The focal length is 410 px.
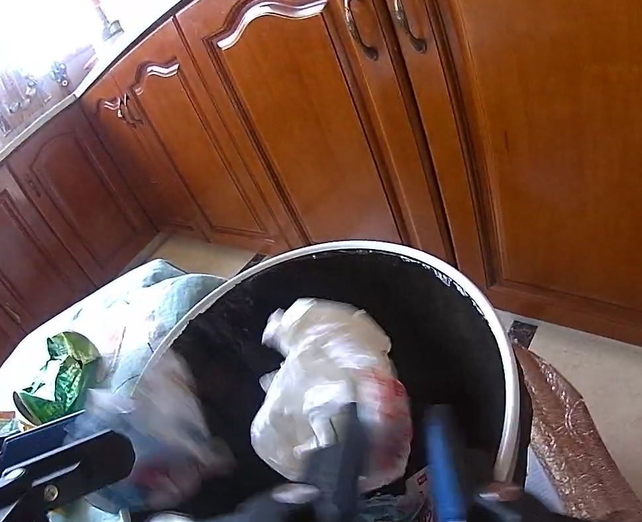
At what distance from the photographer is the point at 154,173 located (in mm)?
1183

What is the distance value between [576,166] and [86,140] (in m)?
1.480

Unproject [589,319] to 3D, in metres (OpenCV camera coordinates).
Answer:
(0.412, 0.083, 0.527)

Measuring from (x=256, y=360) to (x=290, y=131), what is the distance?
52.2 centimetres

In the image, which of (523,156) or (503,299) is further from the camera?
(503,299)

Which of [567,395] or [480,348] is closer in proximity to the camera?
[480,348]

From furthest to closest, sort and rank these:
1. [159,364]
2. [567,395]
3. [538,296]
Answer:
1. [538,296]
2. [567,395]
3. [159,364]

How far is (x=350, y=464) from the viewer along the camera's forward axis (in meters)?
0.091

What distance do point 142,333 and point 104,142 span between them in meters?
1.301

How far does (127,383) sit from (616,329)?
636 millimetres

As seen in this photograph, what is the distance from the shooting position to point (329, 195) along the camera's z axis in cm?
74.2

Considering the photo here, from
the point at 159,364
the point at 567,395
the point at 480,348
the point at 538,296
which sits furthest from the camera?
the point at 538,296

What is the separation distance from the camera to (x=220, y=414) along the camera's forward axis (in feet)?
0.748

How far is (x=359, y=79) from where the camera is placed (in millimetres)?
519

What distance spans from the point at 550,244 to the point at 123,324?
519 mm

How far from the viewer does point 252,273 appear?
0.773 feet

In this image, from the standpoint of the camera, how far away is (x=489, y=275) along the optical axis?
61.6 centimetres

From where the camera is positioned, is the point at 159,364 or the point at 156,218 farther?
the point at 156,218

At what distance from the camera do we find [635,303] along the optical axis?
44.8cm

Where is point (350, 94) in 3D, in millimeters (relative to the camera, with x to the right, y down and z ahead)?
(35, -236, 545)

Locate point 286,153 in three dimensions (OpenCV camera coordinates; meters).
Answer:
(-0.067, -0.197, 0.733)

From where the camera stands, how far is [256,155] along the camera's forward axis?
31.27 inches

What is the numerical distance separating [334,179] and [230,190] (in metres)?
0.360
